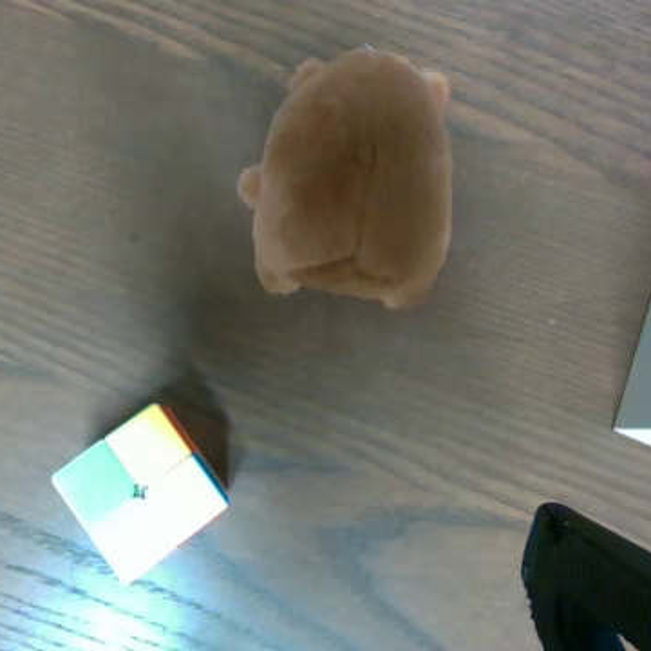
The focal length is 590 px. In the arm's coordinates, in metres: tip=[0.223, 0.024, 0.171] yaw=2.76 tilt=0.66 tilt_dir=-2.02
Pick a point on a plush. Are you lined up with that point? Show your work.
Plush: at (357, 174)
Where the gripper would land, going straight down: (219, 482)
Error right in the picture ≈ 0.050 m
Error up in the picture ≈ 0.115 m
Picture right, in the arm's axes = (cos(yaw), sin(yaw)) = (cos(2.76), sin(2.76)) = (-0.928, 0.372)
Picture up, in the arm's axes = (-sin(yaw), cos(yaw)) = (-0.372, -0.928)
Move = error right × picture right + error up × picture up = 0.050 × (-0.928, 0.372) + 0.115 × (-0.372, -0.928) = (-0.089, -0.088) m
New position = tip + move = (0.223, 0.024) + (-0.089, -0.088) = (0.134, -0.064) m
Length of the move = √((-0.089)² + (-0.088)²) = 0.125 m
Lined up (within 0.02 m)? 0.125 ≥ 0.02, so no
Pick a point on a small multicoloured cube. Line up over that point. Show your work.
Small multicoloured cube: at (141, 489)
Where the gripper would land, going straight down: (219, 482)
Error right in the picture ≈ -0.029 m
Error up in the picture ≈ -0.003 m
Picture right, in the arm's axes = (cos(yaw), sin(yaw)) = (cos(2.76), sin(2.76)) = (-0.928, 0.372)
Picture up, in the arm's axes = (-sin(yaw), cos(yaw)) = (-0.372, -0.928)
Move = error right × picture right + error up × picture up = -0.029 × (-0.928, 0.372) + (-0.003) × (-0.372, -0.928) = (0.028, -0.008) m
New position = tip + move = (0.223, 0.024) + (0.028, -0.008) = (0.251, 0.016) m
Length of the move = √(0.028² + (-0.008)²) = 0.029 m
Lined up to begin with (within 0.02 m)? 0.029 ≥ 0.02, so no
